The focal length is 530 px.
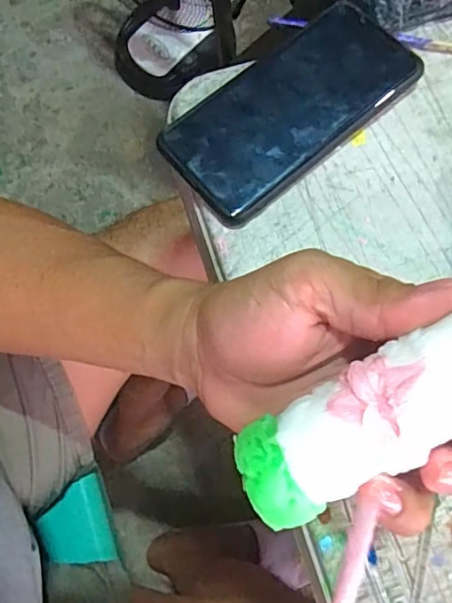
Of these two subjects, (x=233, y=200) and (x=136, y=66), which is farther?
(x=136, y=66)

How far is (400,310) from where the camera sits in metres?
0.201

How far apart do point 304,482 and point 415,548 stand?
9.3cm

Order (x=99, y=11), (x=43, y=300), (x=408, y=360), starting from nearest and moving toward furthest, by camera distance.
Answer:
(x=408, y=360)
(x=43, y=300)
(x=99, y=11)

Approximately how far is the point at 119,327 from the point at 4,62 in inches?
47.60

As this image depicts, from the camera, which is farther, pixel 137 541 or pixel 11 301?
pixel 137 541

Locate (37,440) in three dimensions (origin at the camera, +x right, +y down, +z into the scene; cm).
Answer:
(-17.3, 12.6, 50.7)

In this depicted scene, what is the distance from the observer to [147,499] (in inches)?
38.23

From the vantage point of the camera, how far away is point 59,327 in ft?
0.969

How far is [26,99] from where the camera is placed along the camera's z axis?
119.3 centimetres

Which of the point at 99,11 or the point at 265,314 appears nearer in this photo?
the point at 265,314

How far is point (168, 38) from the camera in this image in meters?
1.115

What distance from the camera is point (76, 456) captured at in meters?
0.539

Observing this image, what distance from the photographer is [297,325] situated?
0.691ft

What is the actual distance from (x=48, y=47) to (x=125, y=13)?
0.208m

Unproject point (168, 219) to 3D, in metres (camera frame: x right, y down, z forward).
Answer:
(-0.061, -0.088, 0.553)

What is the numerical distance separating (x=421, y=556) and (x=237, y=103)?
0.256 metres

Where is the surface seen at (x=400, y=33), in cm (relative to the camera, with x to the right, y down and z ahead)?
(11.6, -17.9, 33.7)

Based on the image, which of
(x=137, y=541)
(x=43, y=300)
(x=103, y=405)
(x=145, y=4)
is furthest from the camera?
(x=145, y=4)

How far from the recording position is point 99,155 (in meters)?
1.167

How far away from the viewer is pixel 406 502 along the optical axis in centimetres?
20.9

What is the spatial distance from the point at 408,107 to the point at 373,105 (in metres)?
0.028

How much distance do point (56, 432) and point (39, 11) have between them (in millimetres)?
1197
